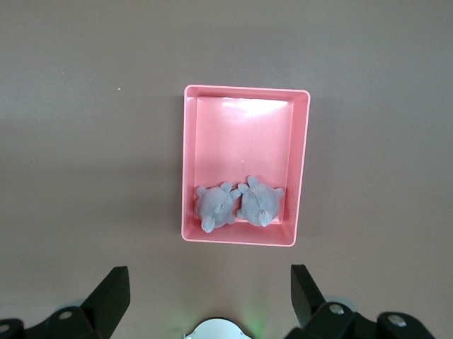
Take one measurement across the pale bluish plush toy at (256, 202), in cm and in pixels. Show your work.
True size ≈ 9.2 cm
Opposite edges: (248, 222), (264, 184)
Apparent size = √((264 − 248)² + (222 − 184)²) = 41 px
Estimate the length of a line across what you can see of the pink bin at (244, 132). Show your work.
True size ≈ 24.6 cm
Opposite edges: (183, 162), (302, 168)
Apparent size = √((302 − 183)² + (168 − 162)²) = 119 px
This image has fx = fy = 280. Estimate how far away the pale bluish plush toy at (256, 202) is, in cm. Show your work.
Depth = focal length × true size ÷ apparent size = 280 × 9.2 ÷ 41 = 62.8 cm
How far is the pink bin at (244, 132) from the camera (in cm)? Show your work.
Depth = focal length × true size ÷ apparent size = 280 × 24.6 ÷ 119 = 57.9 cm
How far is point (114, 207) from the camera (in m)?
0.676
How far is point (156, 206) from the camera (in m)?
0.671
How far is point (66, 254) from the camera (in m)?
0.705
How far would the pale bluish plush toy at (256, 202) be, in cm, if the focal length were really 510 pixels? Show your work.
Depth = focal length × true size ÷ apparent size = 510 × 9.2 ÷ 41 = 114.4 cm
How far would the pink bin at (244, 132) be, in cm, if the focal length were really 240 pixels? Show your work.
Depth = focal length × true size ÷ apparent size = 240 × 24.6 ÷ 119 = 49.6 cm
